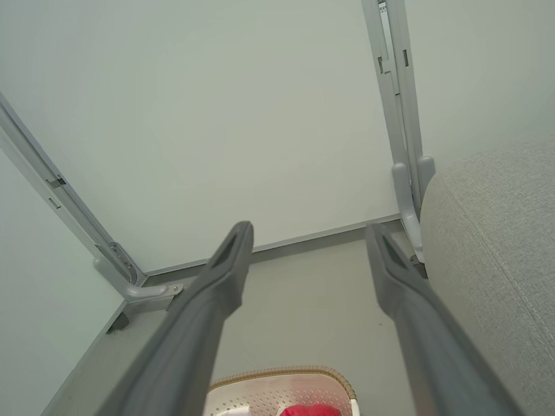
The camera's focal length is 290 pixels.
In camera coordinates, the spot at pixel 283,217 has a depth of 906 mm.
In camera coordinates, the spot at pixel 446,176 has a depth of 456 mm.
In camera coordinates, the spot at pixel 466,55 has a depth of 620 mm.
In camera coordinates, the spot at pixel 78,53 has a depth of 753 mm.
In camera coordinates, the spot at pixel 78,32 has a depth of 727 mm.
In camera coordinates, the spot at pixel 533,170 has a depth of 338 mm.
